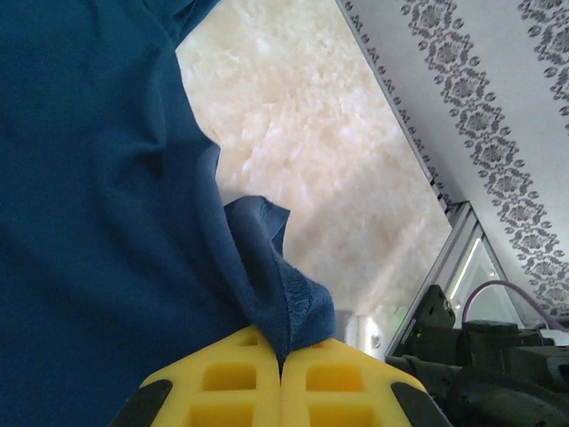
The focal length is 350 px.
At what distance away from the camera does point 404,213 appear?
1.656 feet

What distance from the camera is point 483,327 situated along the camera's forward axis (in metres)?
0.365

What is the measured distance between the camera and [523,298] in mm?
659

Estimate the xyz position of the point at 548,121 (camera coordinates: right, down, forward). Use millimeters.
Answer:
(391, -137, 500)

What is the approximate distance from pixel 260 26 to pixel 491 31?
0.335 m

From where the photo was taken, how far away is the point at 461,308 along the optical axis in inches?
21.61

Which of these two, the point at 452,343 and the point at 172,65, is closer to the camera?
the point at 172,65

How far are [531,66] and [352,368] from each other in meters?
0.582

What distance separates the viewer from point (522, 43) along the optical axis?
472 millimetres

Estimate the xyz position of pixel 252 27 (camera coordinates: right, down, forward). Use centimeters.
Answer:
(-3.0, -21.2, 38.9)

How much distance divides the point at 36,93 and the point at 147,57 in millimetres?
89

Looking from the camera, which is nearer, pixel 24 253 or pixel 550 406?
pixel 550 406

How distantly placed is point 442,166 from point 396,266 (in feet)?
0.881

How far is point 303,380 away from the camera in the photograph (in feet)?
0.216

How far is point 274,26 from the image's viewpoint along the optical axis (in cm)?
41.1

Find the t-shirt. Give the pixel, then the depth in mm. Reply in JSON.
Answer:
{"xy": [89, 178], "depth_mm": 241}

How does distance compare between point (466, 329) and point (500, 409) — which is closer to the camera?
point (500, 409)

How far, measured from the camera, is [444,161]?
62.7cm
